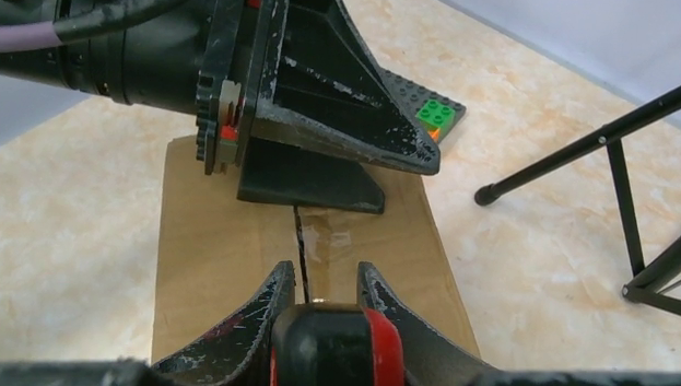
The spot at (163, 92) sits 0.202 m from the camera.
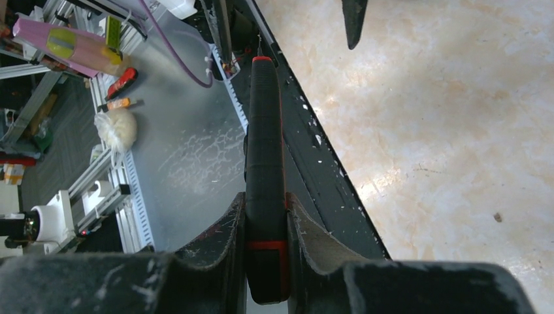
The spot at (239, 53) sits 0.544 m from the camera.
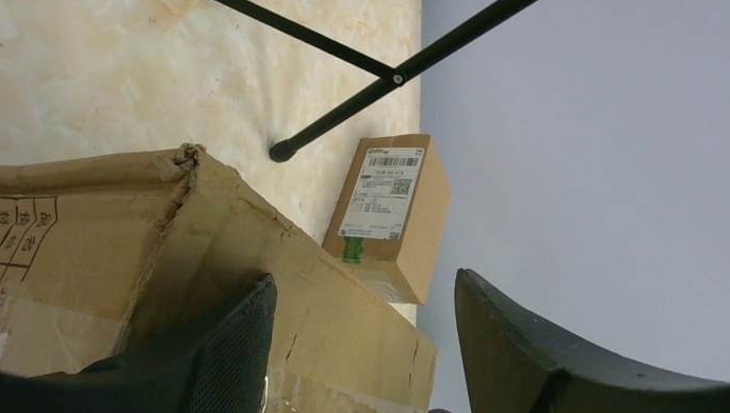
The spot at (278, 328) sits 0.150 m from the camera.
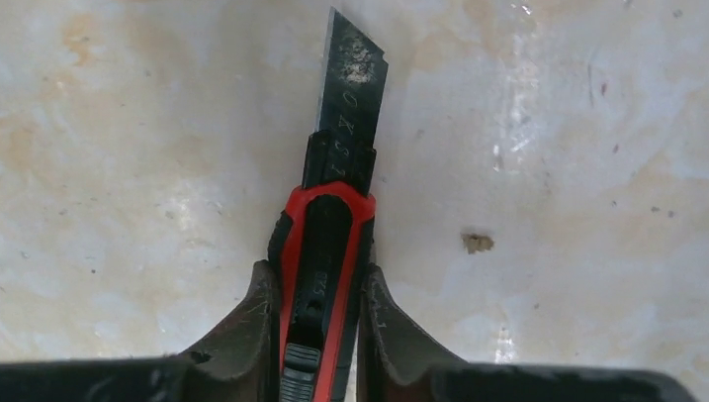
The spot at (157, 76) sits 0.134 m from the camera.
